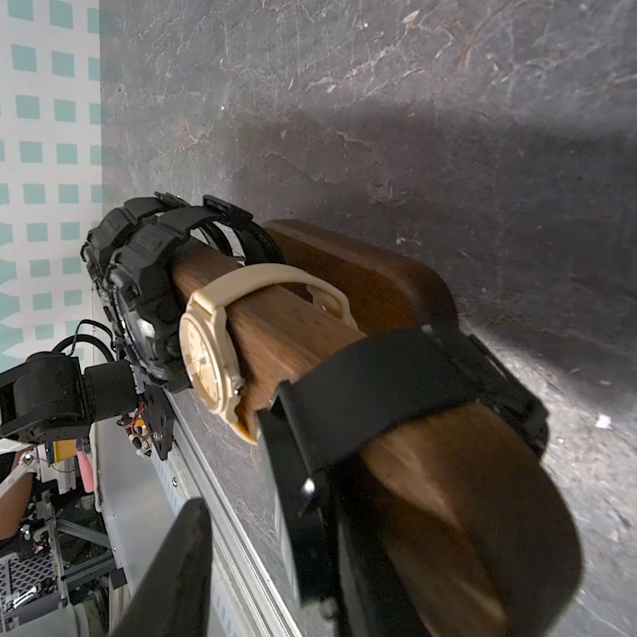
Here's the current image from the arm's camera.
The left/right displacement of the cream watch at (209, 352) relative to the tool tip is 0.7 inches left.
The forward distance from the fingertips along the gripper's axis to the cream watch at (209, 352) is 1.7 inches.
